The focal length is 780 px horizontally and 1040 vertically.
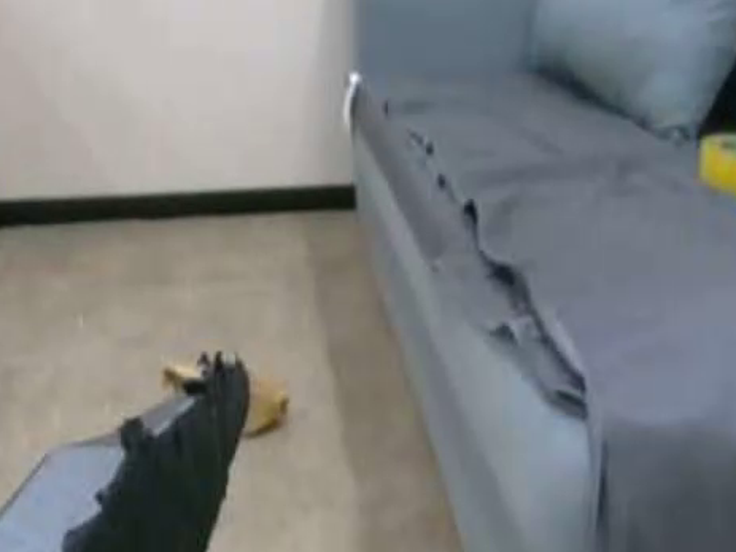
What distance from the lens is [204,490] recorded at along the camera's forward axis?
0.345ft

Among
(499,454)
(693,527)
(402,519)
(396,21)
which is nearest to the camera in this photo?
(693,527)

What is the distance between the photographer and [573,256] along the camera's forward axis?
2.508ft

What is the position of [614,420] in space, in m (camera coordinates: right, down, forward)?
(0.172, 0.075, 0.517)

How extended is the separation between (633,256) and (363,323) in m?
0.776

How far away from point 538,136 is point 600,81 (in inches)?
10.52

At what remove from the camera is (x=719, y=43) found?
1.189 metres

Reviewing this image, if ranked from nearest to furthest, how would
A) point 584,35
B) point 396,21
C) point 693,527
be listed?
point 693,527 → point 584,35 → point 396,21

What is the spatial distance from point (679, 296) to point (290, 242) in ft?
4.041

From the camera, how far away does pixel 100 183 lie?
1940 mm

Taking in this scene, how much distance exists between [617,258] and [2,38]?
152.5 cm

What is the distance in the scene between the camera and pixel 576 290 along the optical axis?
697 millimetres

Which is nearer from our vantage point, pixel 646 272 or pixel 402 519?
pixel 646 272

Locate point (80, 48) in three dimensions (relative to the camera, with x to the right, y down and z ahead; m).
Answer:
(-0.613, -0.365, 1.873)

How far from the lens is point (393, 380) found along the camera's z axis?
1.308 metres

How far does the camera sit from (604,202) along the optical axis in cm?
91.5

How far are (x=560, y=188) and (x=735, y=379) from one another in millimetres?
419

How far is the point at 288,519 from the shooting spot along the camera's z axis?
101.9 cm

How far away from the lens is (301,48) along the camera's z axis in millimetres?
1933

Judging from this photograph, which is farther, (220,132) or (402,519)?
(220,132)

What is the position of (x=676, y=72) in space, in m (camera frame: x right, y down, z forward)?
(0.492, -0.246, 1.201)

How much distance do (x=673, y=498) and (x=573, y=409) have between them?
0.088 meters

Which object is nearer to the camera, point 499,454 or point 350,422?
point 499,454
